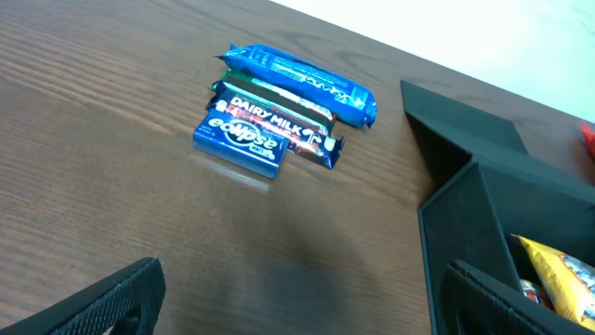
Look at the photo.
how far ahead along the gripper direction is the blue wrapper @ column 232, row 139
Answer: about 175 mm
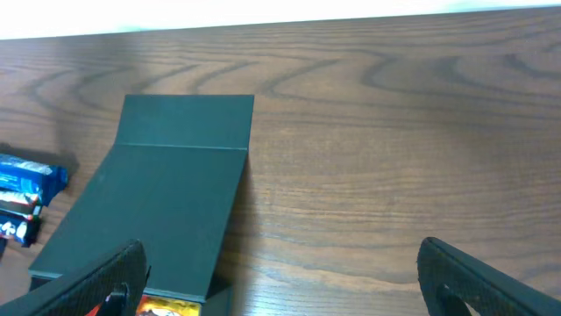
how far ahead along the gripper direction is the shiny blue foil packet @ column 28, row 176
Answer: about 250 mm
